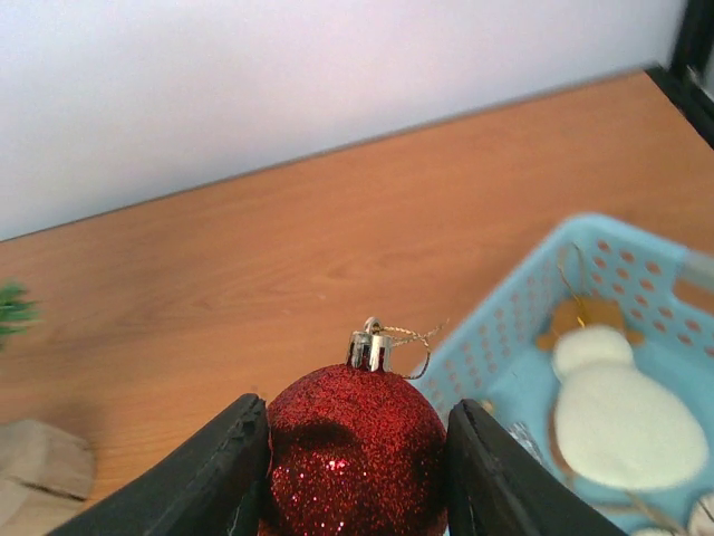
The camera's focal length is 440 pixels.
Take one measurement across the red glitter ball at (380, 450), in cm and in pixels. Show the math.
Physical span ~ 3.5 cm
Edges: (272, 450), (444, 450)
Apparent span = 444 - 272 = 172 px
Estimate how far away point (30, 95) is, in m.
0.505
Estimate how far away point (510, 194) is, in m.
0.411
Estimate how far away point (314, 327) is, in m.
0.386
